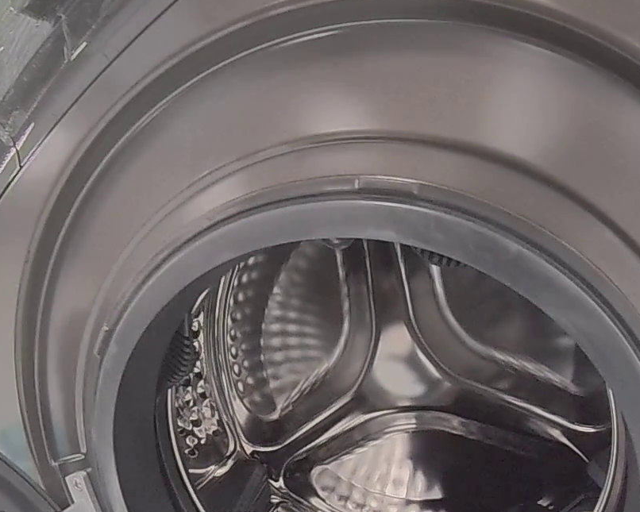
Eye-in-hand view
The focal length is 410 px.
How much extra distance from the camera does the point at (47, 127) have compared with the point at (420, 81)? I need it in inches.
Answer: 1.8 in.
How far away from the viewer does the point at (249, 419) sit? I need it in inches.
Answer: 20.3 in.
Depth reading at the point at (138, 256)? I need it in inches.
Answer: 7.7 in.
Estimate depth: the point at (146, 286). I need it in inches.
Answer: 7.4 in.
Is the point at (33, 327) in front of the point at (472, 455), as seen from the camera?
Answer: Yes.
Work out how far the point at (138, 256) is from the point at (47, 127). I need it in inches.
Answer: 3.6 in.
